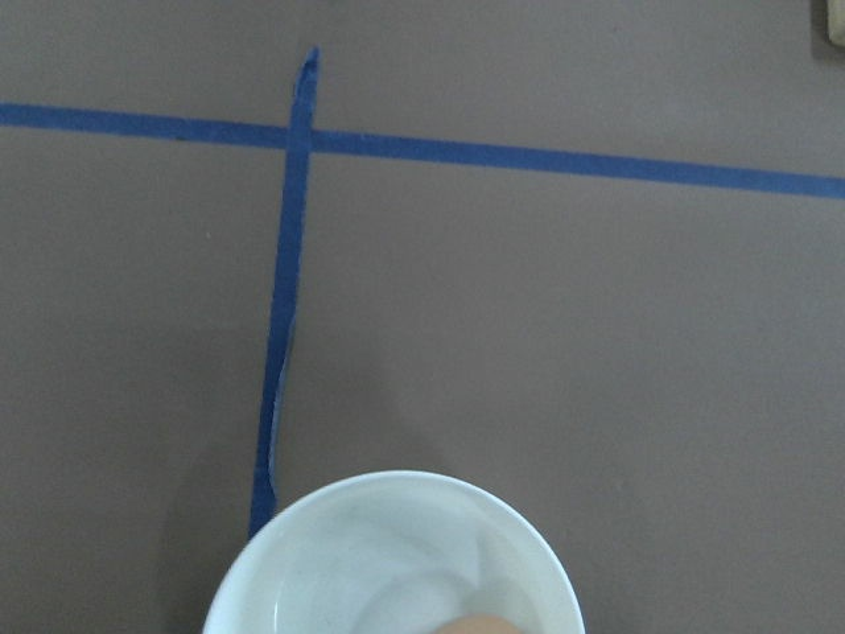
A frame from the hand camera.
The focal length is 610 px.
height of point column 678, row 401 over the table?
About 0.0 cm
